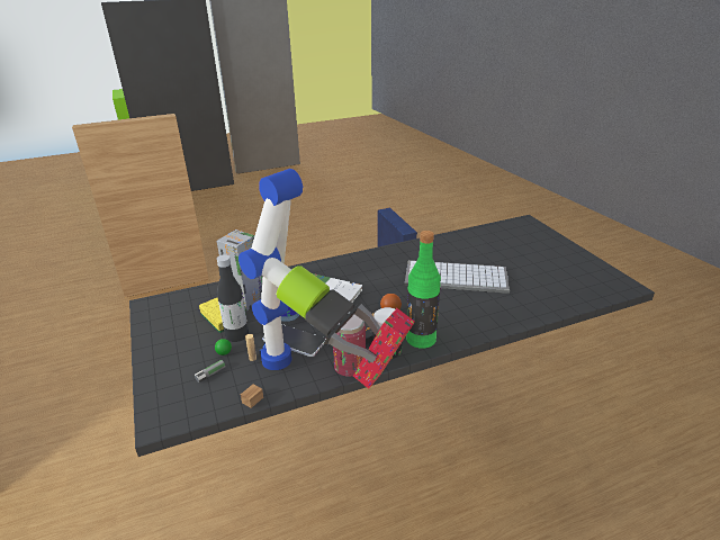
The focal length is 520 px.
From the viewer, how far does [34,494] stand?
1786mm

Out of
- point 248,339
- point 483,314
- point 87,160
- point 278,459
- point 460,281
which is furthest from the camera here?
point 87,160

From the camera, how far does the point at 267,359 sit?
47.55 inches

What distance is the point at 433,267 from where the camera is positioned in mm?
1186

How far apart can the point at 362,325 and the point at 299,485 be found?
93.0cm

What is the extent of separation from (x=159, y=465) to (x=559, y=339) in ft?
5.951

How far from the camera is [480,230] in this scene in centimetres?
181.8

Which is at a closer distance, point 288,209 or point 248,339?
point 288,209

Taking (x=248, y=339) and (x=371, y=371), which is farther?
(x=248, y=339)

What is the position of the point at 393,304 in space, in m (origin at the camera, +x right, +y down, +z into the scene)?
(0.088, 0.091, 1.369)

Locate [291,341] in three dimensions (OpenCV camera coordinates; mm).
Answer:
(-172, 180, 1301)

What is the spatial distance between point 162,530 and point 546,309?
138.5 centimetres

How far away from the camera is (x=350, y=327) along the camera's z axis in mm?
1129

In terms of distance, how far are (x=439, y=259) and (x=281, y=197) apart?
0.832 meters

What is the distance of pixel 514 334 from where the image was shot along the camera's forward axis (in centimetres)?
132.4

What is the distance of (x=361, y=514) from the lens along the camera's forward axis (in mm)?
1700

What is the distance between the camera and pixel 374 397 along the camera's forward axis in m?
2.145
